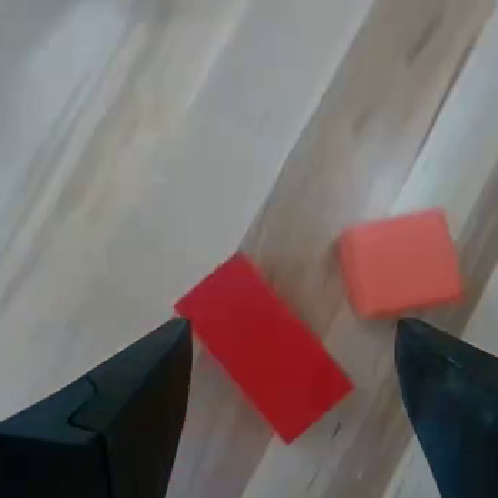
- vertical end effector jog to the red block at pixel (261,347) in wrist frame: down: 23 mm
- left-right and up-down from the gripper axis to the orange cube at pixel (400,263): right: 34 mm / up: 6 mm
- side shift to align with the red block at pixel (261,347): left: 9 mm
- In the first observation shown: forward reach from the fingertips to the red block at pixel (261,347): 37 mm
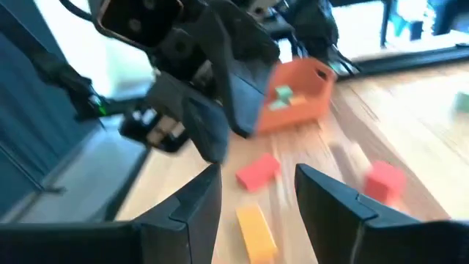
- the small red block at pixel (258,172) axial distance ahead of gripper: 197 mm
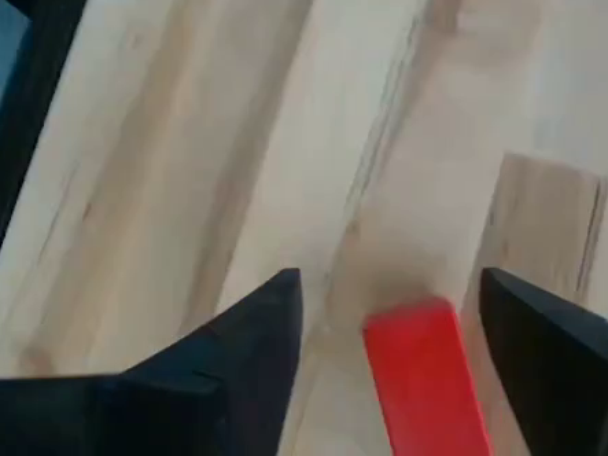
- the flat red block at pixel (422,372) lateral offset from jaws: right: 8 mm
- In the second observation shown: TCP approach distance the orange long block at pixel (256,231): 110 mm
